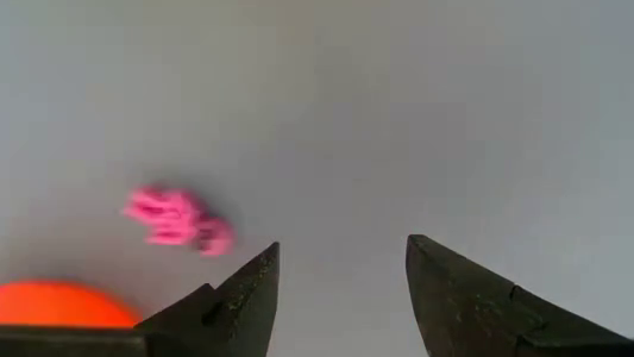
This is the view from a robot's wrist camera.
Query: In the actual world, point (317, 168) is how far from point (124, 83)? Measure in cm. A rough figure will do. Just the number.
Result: 7
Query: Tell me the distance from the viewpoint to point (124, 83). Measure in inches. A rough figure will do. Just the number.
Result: 5
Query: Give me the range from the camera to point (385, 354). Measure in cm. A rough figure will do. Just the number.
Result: 15
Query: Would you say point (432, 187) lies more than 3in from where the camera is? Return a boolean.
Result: true
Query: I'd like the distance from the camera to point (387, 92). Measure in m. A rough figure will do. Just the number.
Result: 0.13
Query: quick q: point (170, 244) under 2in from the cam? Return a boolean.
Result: false
